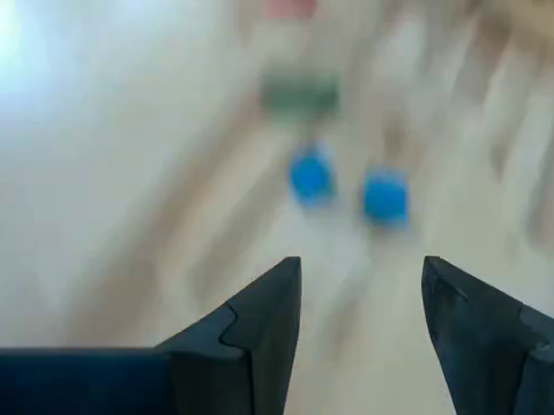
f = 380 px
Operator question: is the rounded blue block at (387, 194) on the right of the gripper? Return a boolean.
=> True
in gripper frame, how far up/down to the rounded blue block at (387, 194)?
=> 4.2 cm down
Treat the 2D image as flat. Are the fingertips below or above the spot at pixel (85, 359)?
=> Above
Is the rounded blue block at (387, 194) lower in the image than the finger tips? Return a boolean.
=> False
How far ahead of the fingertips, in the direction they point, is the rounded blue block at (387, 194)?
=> 21.4 cm
